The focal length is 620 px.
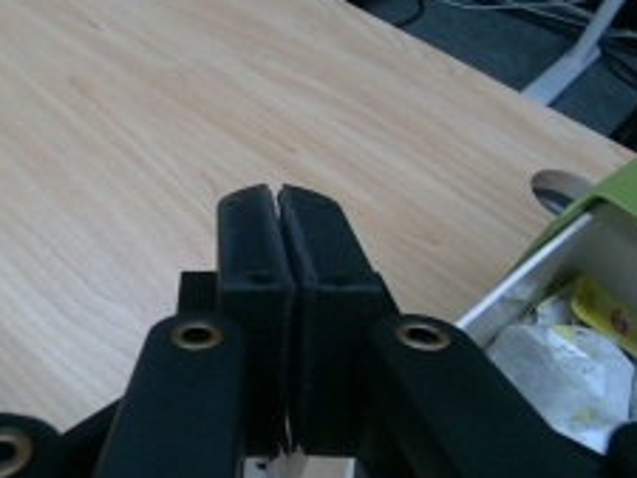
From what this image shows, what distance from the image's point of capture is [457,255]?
1.170 ft

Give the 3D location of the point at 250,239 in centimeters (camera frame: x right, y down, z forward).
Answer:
(-1.0, 0.0, 9.2)

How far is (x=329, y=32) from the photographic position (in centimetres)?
49.1

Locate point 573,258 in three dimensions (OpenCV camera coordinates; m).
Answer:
(0.098, 0.007, 0.262)

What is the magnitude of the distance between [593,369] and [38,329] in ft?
0.716

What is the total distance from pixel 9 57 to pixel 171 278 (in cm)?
20.8

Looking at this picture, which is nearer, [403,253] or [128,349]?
[128,349]

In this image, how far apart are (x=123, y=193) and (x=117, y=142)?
42 millimetres

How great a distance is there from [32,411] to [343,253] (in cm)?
19.9

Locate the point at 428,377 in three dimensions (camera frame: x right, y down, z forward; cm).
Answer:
(1.1, 1.5, 6.8)

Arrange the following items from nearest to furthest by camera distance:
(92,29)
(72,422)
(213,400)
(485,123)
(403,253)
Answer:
1. (213,400)
2. (72,422)
3. (403,253)
4. (92,29)
5. (485,123)

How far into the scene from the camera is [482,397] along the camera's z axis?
0.217 feet

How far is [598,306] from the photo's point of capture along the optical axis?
0.257 meters

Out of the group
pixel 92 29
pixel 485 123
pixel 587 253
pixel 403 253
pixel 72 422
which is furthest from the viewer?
pixel 485 123

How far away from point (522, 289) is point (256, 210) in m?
0.132

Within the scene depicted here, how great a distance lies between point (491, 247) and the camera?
368mm

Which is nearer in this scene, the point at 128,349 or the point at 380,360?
the point at 380,360

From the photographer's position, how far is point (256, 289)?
7.9 centimetres

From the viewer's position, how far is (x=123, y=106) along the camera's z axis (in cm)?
37.1

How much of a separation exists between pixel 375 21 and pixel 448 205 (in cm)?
21.1

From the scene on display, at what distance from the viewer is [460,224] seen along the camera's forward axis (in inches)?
14.72

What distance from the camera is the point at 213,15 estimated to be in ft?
1.540
